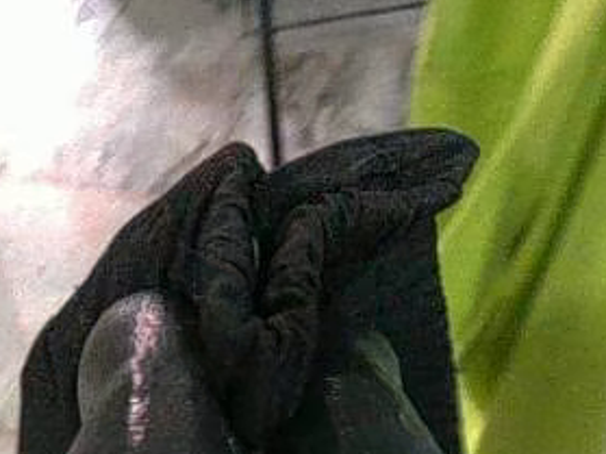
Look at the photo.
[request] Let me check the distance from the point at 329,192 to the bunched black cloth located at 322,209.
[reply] 0.5 cm.
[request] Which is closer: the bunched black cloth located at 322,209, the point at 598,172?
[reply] The bunched black cloth located at 322,209.
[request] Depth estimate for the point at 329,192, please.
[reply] 9.6 cm.
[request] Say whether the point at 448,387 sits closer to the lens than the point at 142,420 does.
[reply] No.
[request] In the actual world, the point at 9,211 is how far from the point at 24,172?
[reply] 8.8 cm.
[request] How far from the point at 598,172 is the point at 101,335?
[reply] 34.9 cm.
